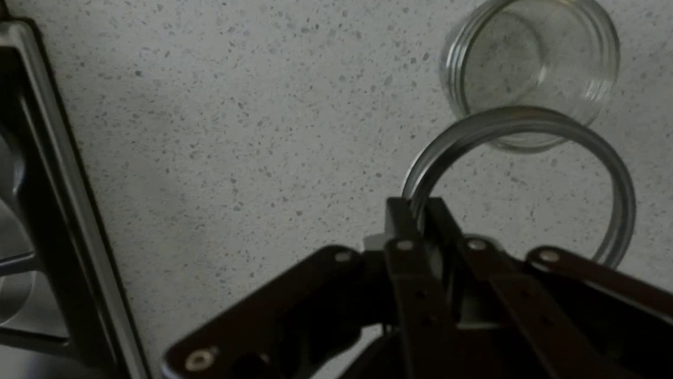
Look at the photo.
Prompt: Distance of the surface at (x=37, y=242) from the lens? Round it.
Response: 26 centimeters.

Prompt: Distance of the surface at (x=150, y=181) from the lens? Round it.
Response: 30 centimeters.

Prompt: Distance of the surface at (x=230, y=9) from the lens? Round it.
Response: 26 centimeters.

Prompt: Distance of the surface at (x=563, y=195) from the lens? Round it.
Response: 32 centimeters.

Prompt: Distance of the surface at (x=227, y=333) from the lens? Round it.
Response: 9 centimeters.

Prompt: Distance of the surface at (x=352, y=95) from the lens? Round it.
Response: 28 centimeters.

